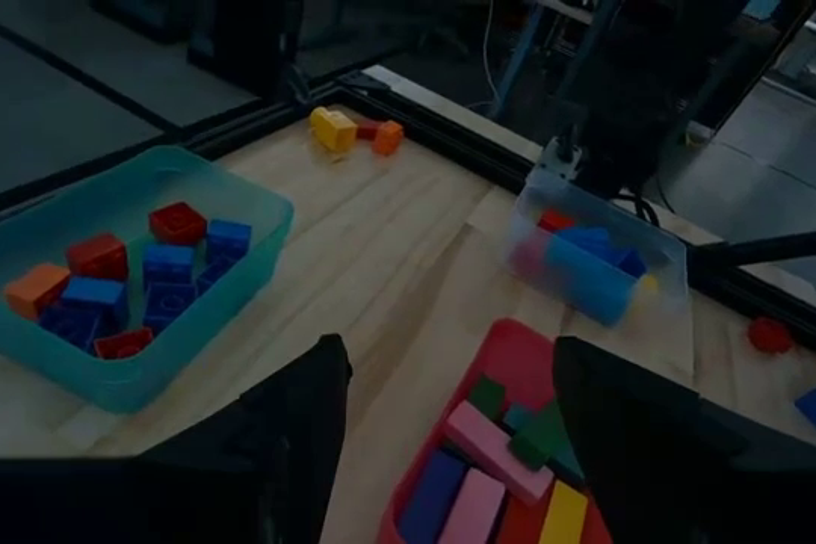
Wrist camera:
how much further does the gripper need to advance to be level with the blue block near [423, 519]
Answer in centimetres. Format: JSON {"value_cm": 12.1}
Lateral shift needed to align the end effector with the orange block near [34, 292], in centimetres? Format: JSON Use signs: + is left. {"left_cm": 24.2}
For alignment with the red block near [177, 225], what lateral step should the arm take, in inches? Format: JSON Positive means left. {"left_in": 7.7}
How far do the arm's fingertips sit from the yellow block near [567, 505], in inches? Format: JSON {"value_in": 10.4}
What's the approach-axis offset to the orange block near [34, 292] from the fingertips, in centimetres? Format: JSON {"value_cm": 17.8}
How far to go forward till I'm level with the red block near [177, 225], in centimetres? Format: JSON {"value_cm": 27.7}
